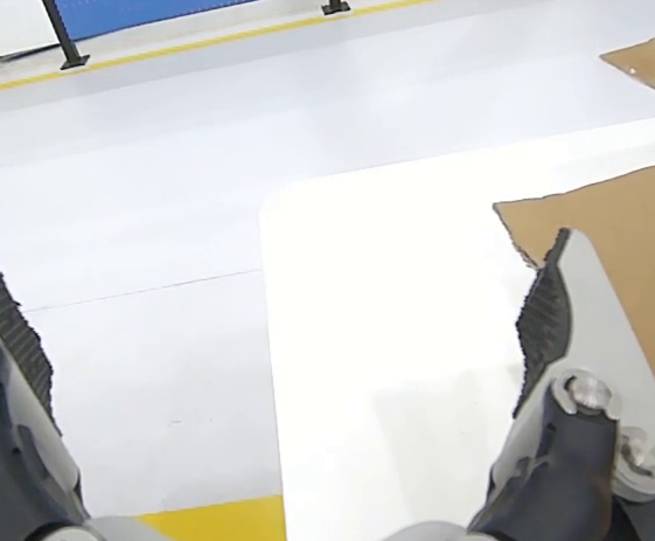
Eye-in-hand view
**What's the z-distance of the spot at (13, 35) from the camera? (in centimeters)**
259.0cm.

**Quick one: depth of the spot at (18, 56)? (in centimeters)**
282.7cm.

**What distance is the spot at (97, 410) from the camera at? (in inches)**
47.4in.

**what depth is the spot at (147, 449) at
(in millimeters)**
1130mm.

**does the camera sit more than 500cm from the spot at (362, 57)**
No.

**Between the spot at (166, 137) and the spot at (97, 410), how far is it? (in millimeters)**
1146mm.

